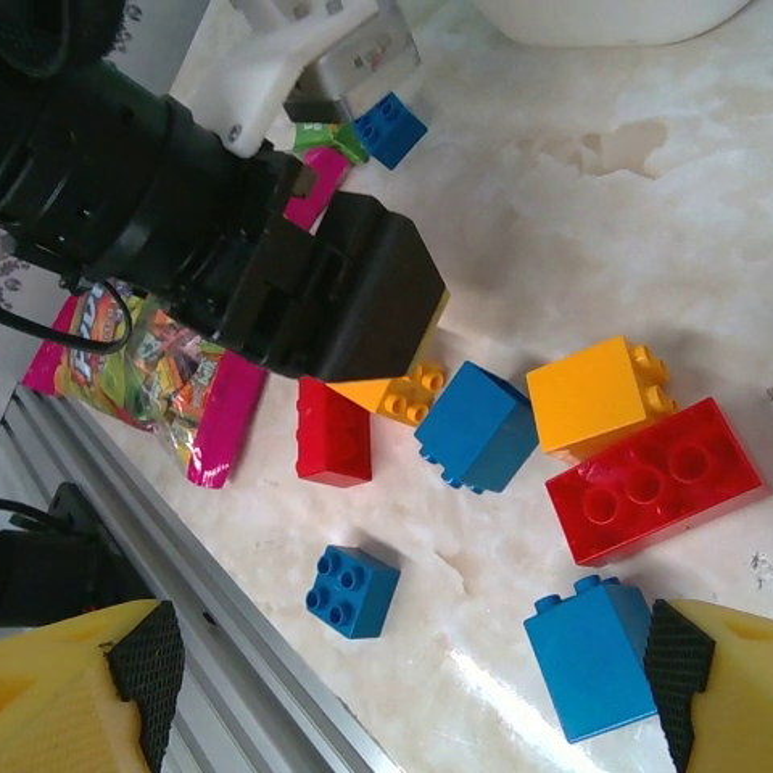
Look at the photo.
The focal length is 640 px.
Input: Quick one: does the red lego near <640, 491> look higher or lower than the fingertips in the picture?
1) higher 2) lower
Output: 1) higher
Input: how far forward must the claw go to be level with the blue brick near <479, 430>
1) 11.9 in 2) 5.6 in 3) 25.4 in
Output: 2) 5.6 in
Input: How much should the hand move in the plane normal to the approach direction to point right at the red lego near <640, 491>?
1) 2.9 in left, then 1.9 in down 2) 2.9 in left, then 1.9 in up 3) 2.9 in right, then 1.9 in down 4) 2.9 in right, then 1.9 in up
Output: 3) 2.9 in right, then 1.9 in down
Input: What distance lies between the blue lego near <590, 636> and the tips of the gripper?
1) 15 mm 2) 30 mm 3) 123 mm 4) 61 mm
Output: 3) 123 mm
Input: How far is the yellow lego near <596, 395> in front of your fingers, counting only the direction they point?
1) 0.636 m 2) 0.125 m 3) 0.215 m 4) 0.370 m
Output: 2) 0.125 m
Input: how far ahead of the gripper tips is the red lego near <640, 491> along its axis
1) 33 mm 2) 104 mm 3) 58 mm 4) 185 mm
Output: 2) 104 mm
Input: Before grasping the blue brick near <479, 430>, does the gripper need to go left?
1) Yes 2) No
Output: 2) No
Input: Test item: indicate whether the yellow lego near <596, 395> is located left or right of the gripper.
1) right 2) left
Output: 1) right
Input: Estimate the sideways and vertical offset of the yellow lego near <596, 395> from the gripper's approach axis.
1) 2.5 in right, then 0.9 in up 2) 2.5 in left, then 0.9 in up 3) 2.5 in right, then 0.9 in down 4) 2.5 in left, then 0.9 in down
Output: 3) 2.5 in right, then 0.9 in down
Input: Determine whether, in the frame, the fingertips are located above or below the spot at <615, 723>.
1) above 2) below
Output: 1) above
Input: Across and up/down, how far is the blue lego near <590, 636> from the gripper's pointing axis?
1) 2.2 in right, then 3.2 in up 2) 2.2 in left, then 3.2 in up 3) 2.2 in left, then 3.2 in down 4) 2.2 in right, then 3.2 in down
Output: 4) 2.2 in right, then 3.2 in down
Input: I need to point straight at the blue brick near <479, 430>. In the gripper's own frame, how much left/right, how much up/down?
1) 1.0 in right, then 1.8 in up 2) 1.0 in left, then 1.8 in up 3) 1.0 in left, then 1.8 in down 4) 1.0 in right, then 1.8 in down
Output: 4) 1.0 in right, then 1.8 in down
